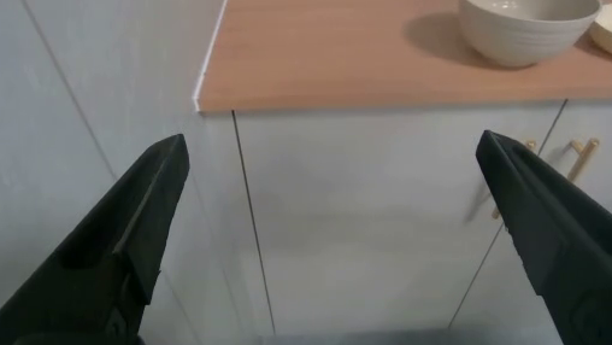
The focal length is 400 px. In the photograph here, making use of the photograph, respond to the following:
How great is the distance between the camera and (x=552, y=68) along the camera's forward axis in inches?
16.36

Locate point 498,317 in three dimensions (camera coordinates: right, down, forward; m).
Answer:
(0.436, 0.329, 0.888)

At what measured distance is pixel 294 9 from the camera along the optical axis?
1.646 feet

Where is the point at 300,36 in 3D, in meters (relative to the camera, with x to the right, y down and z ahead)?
(-0.006, -0.156, 0.449)

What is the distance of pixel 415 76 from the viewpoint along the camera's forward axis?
0.40 meters

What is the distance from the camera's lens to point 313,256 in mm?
625

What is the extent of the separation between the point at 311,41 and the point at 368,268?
39.0cm

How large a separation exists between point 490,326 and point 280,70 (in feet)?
2.84

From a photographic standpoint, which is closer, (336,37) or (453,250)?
(336,37)

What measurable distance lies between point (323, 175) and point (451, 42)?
21.3 cm

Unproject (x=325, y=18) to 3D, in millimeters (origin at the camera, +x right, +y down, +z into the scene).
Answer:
(25, -190, 480)

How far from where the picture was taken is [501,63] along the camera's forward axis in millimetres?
414

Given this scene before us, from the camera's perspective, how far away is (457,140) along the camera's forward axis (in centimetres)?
45.0

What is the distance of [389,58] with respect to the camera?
1.382ft

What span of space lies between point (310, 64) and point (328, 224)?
23.8 cm

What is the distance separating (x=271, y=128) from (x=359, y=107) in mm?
96

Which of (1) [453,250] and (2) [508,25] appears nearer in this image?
(2) [508,25]

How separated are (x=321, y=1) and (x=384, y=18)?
9.4cm

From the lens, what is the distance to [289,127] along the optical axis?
0.42 meters

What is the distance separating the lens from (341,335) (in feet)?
3.10

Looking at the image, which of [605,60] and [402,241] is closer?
[605,60]
